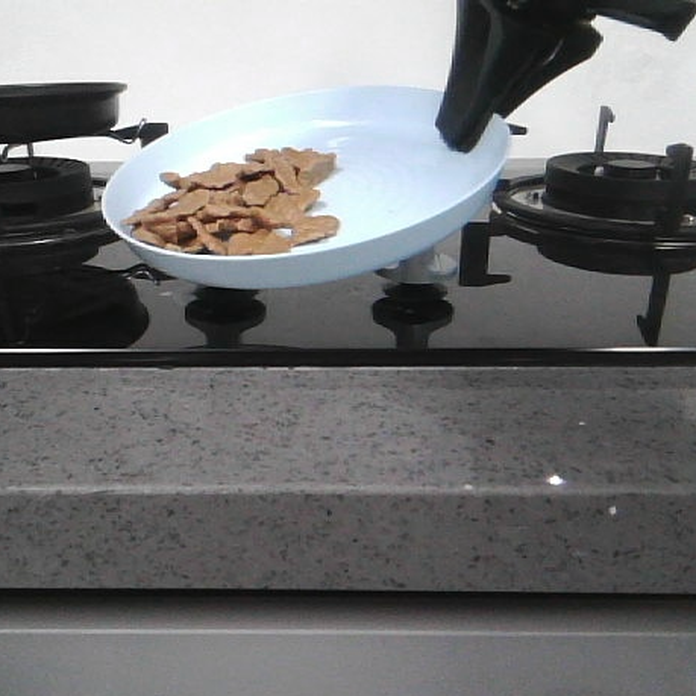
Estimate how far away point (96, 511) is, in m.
0.237
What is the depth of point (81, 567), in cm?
24.6
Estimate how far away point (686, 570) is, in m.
0.242
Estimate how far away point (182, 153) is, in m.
0.397
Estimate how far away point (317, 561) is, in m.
0.243
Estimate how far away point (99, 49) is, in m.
0.753
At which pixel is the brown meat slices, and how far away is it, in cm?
(264, 203), 33.0 cm
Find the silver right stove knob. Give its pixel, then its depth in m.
(419, 269), 0.346 m
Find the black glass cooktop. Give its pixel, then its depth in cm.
(546, 276), 82.8 cm
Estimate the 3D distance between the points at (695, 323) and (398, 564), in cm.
73.8
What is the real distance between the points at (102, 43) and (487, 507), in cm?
68.5
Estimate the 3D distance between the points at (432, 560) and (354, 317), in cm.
62.2
